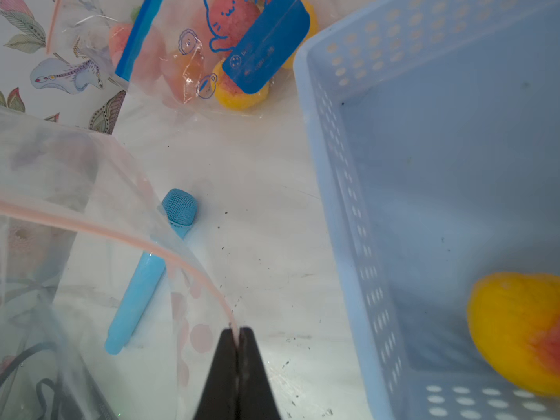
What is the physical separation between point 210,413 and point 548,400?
20.6 centimetres

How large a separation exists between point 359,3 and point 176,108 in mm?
251

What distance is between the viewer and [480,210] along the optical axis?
0.222 meters

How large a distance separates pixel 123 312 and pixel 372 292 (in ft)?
1.018

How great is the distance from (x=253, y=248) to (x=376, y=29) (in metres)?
0.215

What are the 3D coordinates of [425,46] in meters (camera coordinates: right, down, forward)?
(0.118, -0.127, 0.236)

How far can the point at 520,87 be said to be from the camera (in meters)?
0.224

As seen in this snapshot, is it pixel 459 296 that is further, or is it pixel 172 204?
pixel 172 204

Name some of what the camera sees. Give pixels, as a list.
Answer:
- red blush (552, 338)

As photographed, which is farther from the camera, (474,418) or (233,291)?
(233,291)

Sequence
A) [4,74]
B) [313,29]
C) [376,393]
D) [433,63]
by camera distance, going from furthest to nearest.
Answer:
1. [4,74]
2. [313,29]
3. [433,63]
4. [376,393]

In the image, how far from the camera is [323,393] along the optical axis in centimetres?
24.7

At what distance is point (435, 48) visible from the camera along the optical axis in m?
0.240

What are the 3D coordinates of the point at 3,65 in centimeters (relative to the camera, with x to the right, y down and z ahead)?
(-44.5, -21.7, 34.3)

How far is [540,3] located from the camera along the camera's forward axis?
222 millimetres

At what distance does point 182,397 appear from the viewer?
0.996ft

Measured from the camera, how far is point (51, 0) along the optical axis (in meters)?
0.370

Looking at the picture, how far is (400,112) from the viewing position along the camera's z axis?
0.255m
